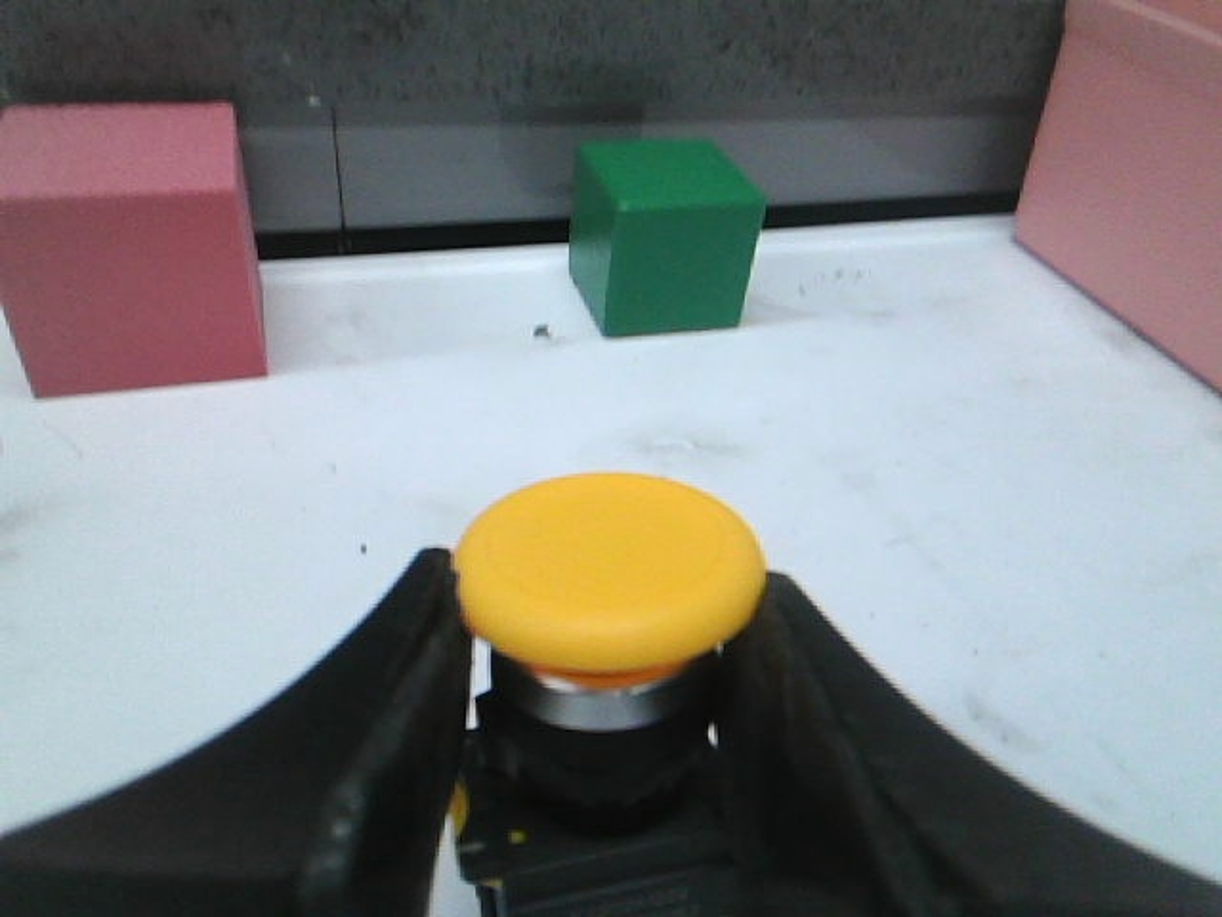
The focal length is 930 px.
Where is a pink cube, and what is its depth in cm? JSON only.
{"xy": [128, 268], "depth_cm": 23.7}
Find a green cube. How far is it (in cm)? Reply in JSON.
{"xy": [669, 214], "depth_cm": 28.1}
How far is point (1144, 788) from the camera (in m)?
0.190
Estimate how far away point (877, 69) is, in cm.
34.5
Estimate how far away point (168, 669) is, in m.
0.190
